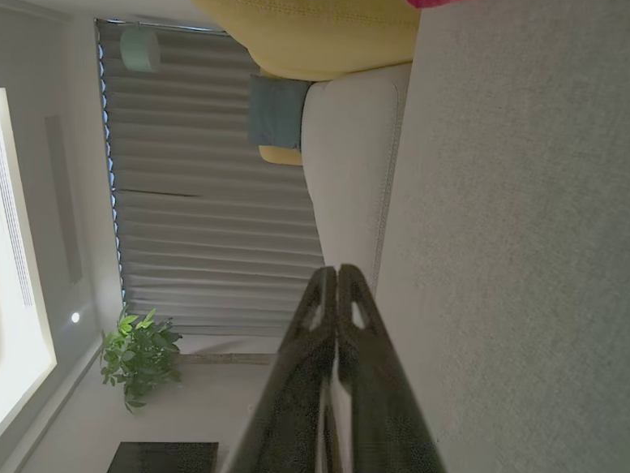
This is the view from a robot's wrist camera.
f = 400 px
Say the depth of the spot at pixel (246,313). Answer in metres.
It's 4.310 m away.
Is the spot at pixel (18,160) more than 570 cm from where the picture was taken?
No.
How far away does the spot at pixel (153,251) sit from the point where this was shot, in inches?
It's about 157.6 in away.
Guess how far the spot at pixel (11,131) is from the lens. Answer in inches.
That's 110.9 in.
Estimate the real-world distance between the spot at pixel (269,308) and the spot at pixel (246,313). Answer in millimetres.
Looks like 254 mm.
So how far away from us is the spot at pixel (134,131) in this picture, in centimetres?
Depth: 365.2 cm.
